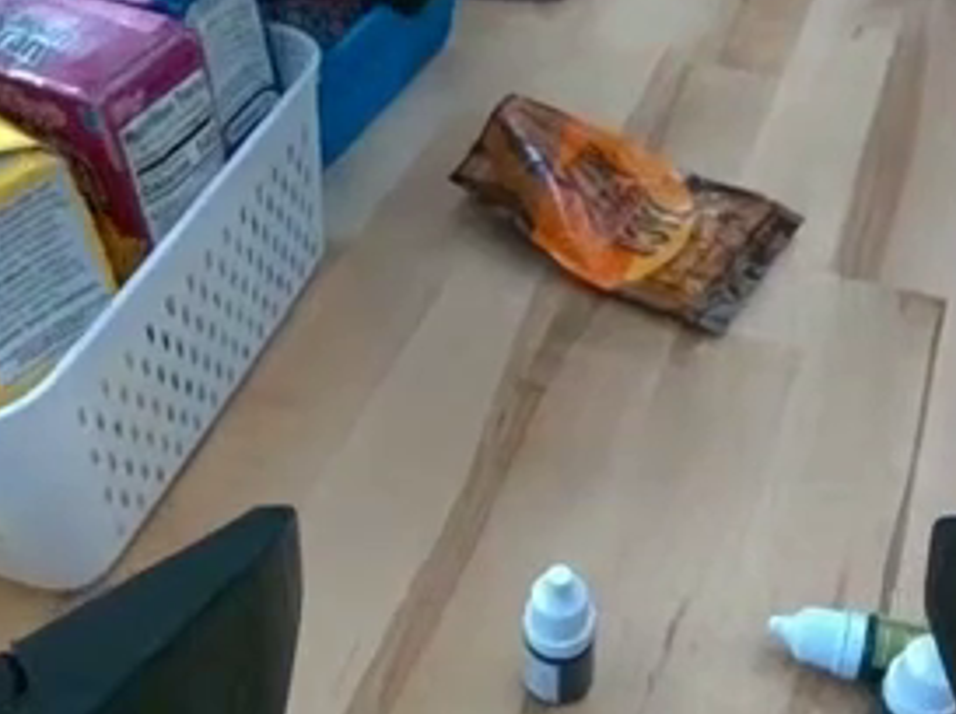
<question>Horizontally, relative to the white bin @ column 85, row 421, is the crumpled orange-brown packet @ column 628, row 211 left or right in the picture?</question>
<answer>Right.</answer>
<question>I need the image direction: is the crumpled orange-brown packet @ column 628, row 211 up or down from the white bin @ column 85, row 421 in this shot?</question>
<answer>Up.</answer>
